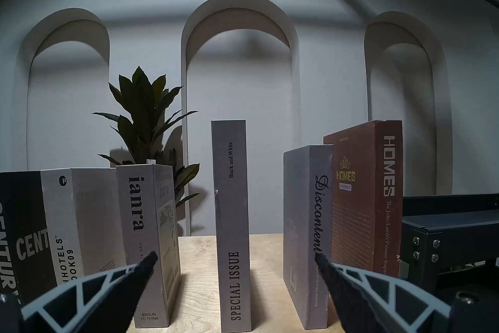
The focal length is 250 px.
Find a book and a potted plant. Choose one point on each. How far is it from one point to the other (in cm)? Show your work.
Book: at (307, 165), depth ≈ 29.4 cm
Potted plant: at (145, 99), depth ≈ 128.0 cm
Gap across the image ≈ 76.0 cm
Depth gap = 128.0 - 29.4 = 98.6 cm
Total distance = √(gap across the image² + depth gap²) = √(76.0² + 98.6²) = 124.5 cm
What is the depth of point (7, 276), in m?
0.286
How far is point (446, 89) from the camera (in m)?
1.702
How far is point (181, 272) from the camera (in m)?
0.501
